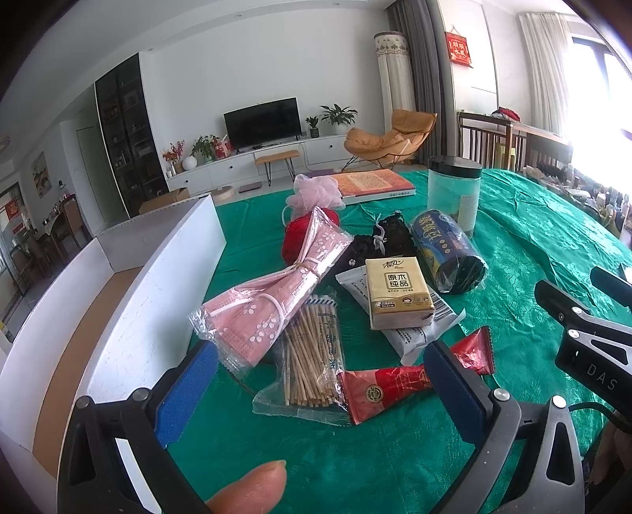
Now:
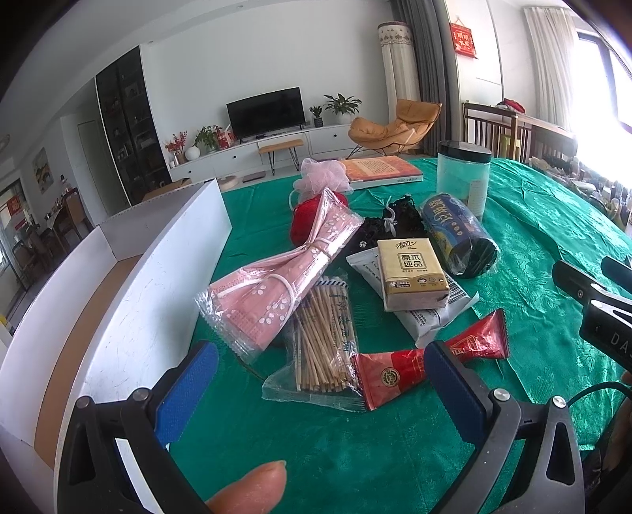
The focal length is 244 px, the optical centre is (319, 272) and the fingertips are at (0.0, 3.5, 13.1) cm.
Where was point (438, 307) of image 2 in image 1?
[423, 325]
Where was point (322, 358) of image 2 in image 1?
[309, 374]
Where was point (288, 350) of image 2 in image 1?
[278, 367]
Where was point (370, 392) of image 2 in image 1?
[355, 407]
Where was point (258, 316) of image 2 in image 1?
[249, 335]
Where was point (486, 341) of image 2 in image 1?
[469, 359]
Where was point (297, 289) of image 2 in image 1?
[286, 308]
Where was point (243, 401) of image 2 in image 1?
[234, 414]
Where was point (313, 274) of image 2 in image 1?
[302, 294]
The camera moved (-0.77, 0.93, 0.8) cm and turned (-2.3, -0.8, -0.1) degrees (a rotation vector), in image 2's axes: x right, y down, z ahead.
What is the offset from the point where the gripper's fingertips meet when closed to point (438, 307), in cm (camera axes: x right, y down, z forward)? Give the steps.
In image 1: (423, 325)
Lens distortion: too large to triangulate
Depth by eye ≈ 19.3 cm
Right of the camera ≈ 10.3 cm
Down from the camera ≈ 3.0 cm
Offset = (right, down, depth) - fingertips = (10.3, 3.0, 19.3) - (0.0, 3.5, 13.1) = (10.3, -0.5, 6.2) cm
Between the fingers? no
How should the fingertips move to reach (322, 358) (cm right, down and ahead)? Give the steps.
In image 1: (309, 374)
Lens distortion: small
Without the rotation = (309, 374) rotated by (2.3, 0.8, 0.1) degrees = (312, 363)
Shift in x = 312 - 322 = -10 px
Pixels from centre = 312 - 319 = -7 px
Depth = (focal length · move right - pixels from centre · move ahead) / shift = (244 · (-0.77) - (-7) · 0.8) / (-10) = (-187.88 - (-5.6)) / (-10) = -182.28 / (-10) = 18.2 cm
Right of the camera ≈ 0.2 cm
Down from the camera ≈ 6.7 cm
Offset = (right, down, depth) - fingertips = (0.2, 6.7, 18.2) - (0.0, 3.5, 13.1) = (0.2, 3.2, 5.1) cm
Between the fingers? no
